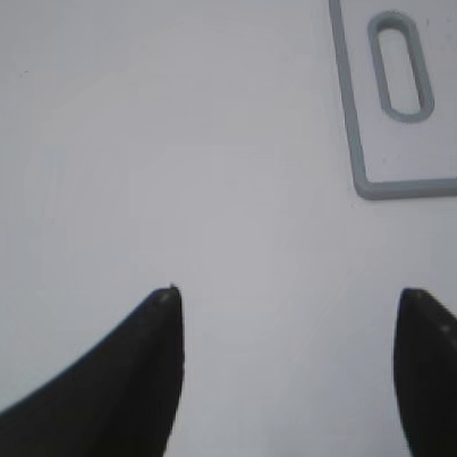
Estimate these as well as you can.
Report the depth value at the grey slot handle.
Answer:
About 46.5 centimetres
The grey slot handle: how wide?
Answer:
About 3.9 centimetres
